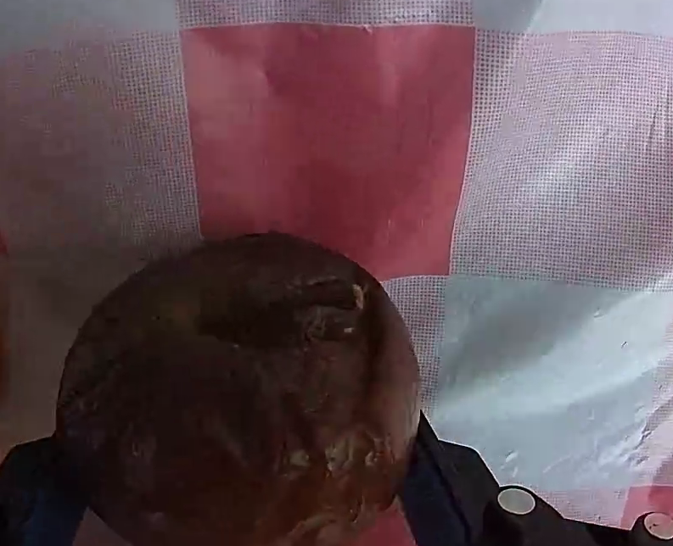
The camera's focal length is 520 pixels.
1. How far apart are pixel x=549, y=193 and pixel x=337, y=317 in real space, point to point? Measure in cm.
5.0 cm
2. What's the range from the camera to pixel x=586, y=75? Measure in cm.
8.5 cm
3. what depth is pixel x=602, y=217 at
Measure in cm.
9.8 cm
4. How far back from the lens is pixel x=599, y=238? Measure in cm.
10.0 cm
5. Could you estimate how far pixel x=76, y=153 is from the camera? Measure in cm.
9.9 cm
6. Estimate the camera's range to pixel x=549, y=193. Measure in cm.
9.8 cm
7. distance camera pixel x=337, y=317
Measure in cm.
8.6 cm
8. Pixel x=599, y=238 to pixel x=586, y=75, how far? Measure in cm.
3.3 cm
